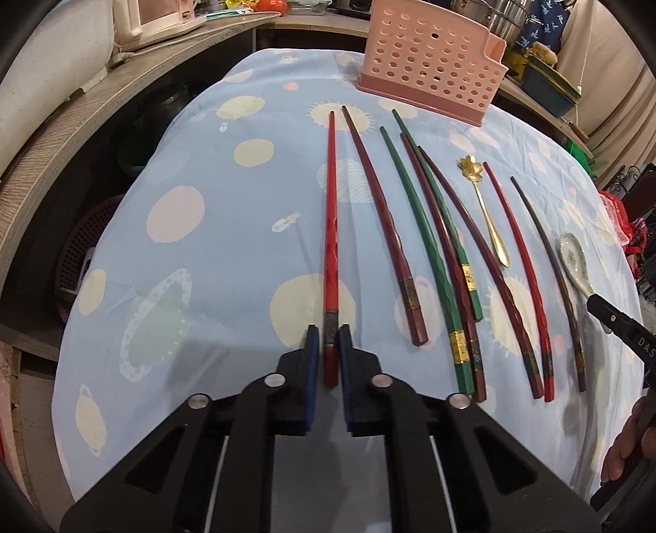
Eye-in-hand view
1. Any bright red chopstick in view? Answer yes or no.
Yes.
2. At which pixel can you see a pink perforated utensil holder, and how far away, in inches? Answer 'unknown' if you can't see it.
431,62, 8.2 inches
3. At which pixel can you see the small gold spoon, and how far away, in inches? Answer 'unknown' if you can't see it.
485,210, 7.4 inches
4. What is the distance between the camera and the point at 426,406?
2.6 inches, roughly.
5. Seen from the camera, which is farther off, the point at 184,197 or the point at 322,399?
The point at 184,197 is more distant.
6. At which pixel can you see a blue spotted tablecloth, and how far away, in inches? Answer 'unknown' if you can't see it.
205,245, 5.6 inches
